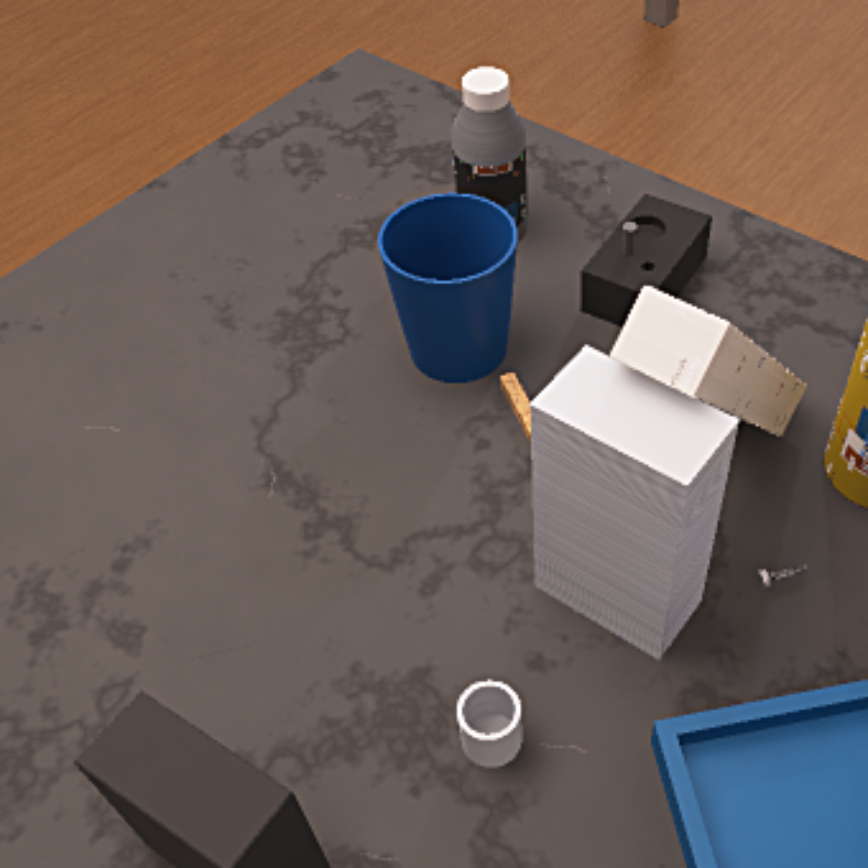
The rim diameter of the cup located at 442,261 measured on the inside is 0.078 metres.
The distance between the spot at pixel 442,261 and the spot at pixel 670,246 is 0.151 metres.
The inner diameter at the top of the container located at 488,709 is 0.025 metres.
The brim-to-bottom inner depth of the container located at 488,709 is 0.030 metres.
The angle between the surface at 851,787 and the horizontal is 0 deg.
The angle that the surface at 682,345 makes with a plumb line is 49 deg.
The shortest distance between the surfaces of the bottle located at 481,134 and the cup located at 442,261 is 0.060 metres.
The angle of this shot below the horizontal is 49 deg.
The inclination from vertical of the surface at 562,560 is 0 deg.
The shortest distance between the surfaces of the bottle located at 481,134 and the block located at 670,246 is 0.073 metres.
